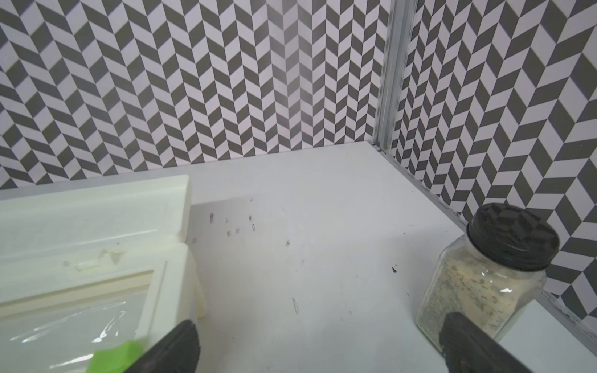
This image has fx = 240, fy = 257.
Tell me the distance from the camera to the spot at (216, 232). Tell me briefly.
Somewhere near 323 millimeters.
Need depth of the black lid from the camera. Answer in a sentence.
It's roughly 150 millimeters from the lens.
How far back from the lens is the spot at (343, 64)? Tell me briefly.
Close to 485 millimeters.
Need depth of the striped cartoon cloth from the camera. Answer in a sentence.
I'd need a view that shows the striped cartoon cloth, and this one doesn't.
